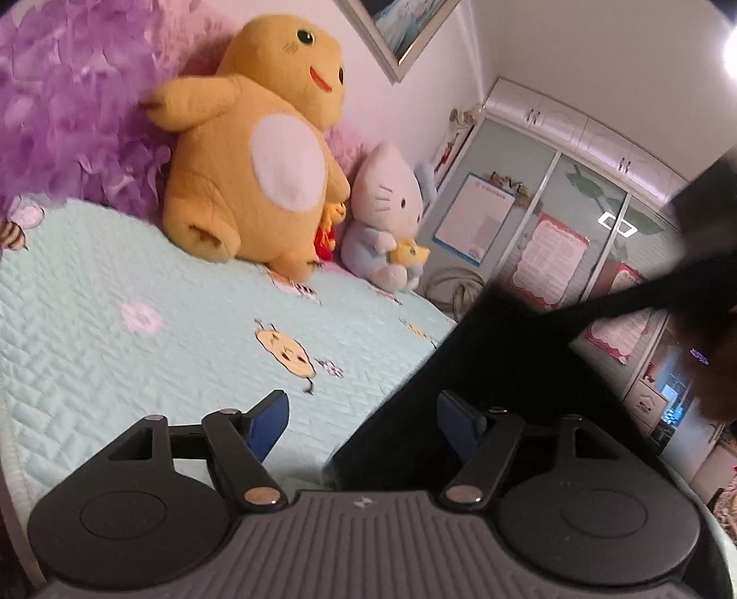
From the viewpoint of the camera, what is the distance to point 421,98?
1.59 meters

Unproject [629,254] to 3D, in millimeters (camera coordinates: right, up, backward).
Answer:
(1919, 418, -1879)

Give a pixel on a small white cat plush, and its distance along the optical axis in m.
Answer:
[392, 208], 1.227 m

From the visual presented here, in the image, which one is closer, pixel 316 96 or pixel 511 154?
pixel 316 96

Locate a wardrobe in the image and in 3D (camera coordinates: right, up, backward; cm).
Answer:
[576,184], at (158.3, 94.6, -204.1)

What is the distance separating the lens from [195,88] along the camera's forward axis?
42.3 cm

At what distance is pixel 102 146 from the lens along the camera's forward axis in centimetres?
36.5

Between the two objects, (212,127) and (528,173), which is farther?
(528,173)

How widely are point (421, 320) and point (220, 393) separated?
2.965 feet

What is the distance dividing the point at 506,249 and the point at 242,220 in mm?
2143

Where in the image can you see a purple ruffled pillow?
(69,102)

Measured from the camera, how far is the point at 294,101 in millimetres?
591

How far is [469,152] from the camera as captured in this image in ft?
7.73

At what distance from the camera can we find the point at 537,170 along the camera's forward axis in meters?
2.15

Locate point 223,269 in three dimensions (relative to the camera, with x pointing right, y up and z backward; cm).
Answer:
(-23.4, 7.3, -53.9)

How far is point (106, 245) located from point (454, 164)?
254.2cm

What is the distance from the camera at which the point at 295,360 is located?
40.2cm

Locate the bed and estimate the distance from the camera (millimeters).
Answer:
(115, 323), 252 millimeters

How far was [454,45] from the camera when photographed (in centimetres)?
150.1

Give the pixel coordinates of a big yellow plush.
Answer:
[258, 161]

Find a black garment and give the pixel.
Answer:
[484, 369]

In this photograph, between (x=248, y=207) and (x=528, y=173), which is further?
(x=528, y=173)

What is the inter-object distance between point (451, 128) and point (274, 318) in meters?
2.17
